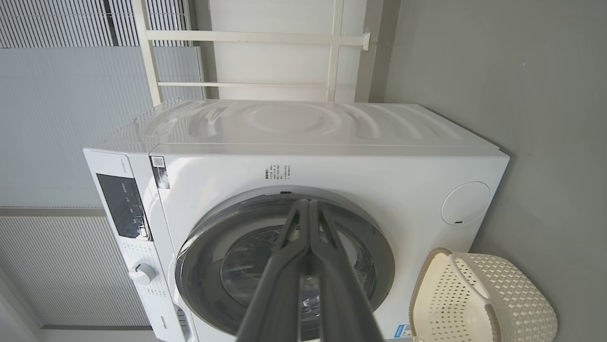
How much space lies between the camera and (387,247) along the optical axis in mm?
506

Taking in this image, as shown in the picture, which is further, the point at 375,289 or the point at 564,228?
the point at 375,289

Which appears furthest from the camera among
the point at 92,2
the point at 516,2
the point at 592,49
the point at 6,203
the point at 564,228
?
the point at 6,203

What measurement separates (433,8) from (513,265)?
28.66 inches

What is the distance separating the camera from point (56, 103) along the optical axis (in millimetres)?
1201

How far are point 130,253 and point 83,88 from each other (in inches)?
41.64

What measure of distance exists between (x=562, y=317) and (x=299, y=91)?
107.8cm

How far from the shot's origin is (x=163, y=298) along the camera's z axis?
627 mm

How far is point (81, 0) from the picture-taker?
103.2 centimetres

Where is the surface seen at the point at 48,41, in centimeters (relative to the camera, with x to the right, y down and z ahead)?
(-112.6, -57.0, 109.0)

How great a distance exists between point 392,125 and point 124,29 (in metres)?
1.209

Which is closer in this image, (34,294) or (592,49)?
(592,49)

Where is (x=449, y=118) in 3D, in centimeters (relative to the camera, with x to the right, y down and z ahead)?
(39.6, -14.3, 71.4)

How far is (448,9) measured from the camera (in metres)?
0.702

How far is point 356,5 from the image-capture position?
1113 millimetres

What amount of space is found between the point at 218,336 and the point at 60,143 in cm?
130.3

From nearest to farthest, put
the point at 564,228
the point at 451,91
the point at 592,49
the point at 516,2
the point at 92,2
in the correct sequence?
the point at 592,49 → the point at 564,228 → the point at 516,2 → the point at 451,91 → the point at 92,2

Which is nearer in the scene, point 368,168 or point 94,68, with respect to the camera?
point 368,168

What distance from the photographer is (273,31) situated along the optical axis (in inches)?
43.70

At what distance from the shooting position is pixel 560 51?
1.312 feet

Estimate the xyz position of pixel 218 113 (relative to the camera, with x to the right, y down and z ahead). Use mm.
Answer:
(-206, -140, 636)

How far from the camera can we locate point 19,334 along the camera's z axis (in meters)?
1.801

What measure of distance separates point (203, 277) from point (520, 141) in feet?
2.222
